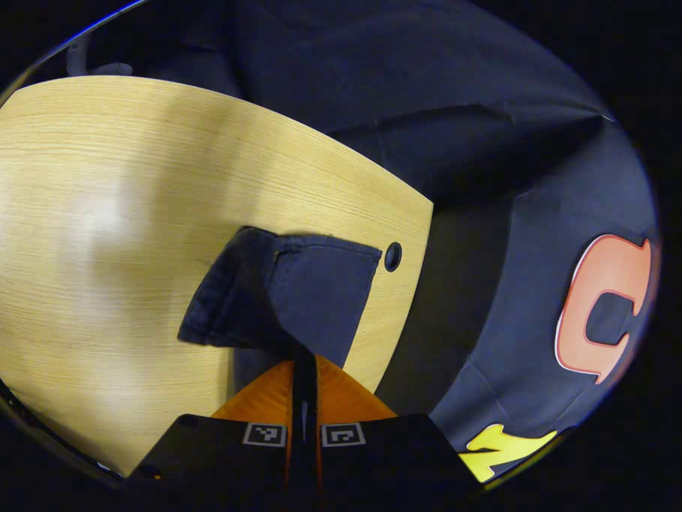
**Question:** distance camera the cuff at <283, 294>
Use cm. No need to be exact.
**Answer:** 27 centimetres

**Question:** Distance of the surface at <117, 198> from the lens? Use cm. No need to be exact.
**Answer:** 13 centimetres

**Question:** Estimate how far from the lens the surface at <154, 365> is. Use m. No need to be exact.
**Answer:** 0.17 metres

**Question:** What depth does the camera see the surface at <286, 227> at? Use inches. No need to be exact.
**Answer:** 10 inches

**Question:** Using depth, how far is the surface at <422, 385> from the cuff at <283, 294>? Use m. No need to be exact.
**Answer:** 0.41 metres

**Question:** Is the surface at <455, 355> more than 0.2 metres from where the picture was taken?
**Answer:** yes

